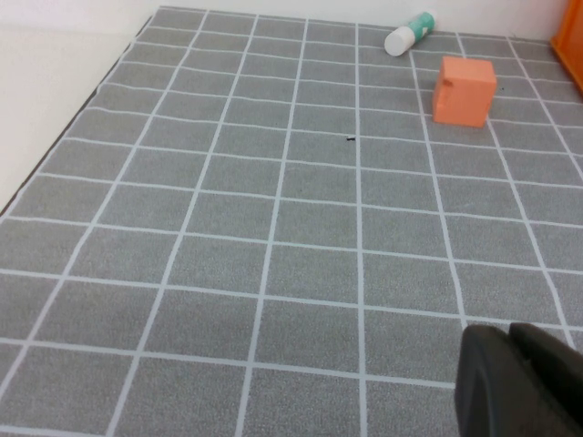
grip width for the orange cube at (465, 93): 1.6 in
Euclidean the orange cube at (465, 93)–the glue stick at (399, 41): 5.0 in
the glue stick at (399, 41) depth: 19.7 in
